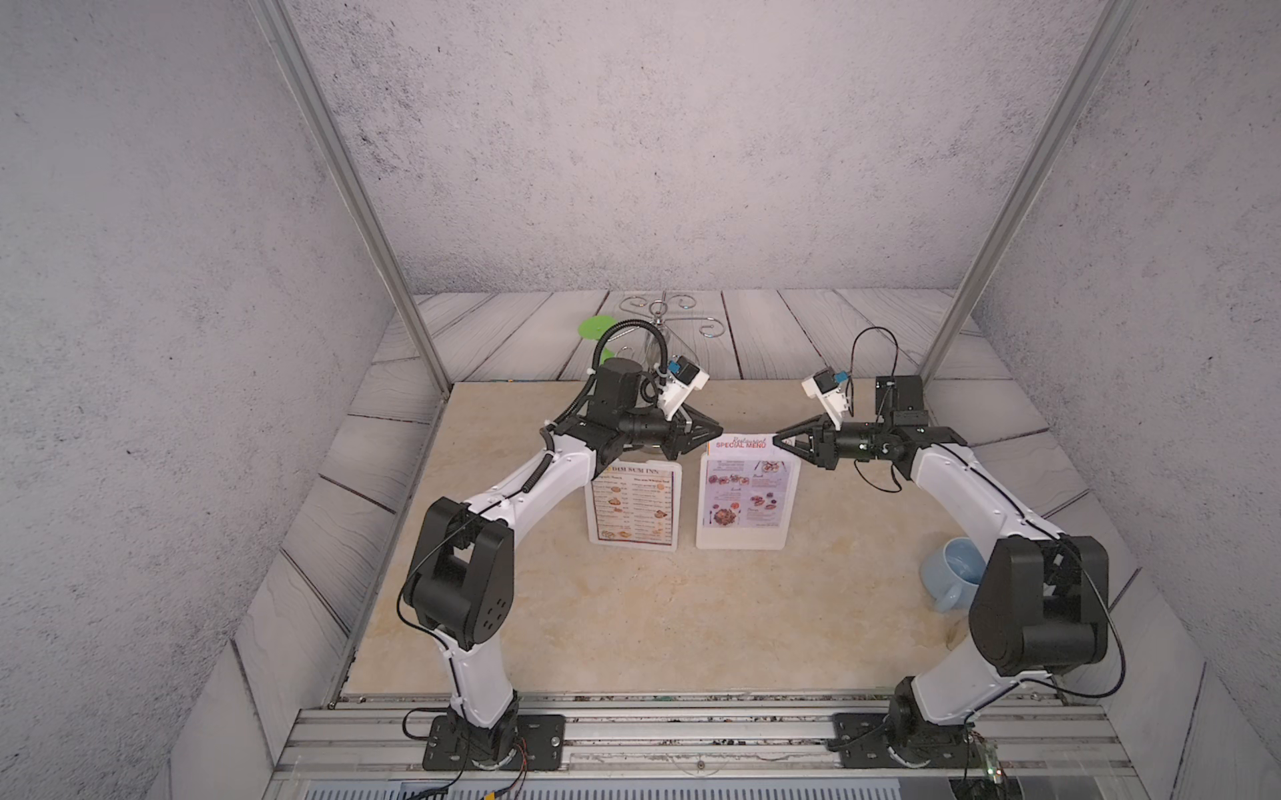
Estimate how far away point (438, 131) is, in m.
0.839
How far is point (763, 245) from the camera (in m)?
1.004
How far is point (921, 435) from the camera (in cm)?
65.1
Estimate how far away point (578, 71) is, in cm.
78.2
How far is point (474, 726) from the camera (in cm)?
63.2
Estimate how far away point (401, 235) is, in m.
0.976
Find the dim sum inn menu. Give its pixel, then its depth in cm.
(634, 503), 88.3 cm
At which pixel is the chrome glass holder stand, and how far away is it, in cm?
(659, 312), 91.0 cm
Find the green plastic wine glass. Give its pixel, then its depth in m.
(592, 329), 0.940 m
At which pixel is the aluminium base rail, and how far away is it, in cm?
(1027, 735), 76.0 cm
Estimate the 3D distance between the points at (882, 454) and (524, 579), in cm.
64.7
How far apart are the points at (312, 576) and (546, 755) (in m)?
0.456
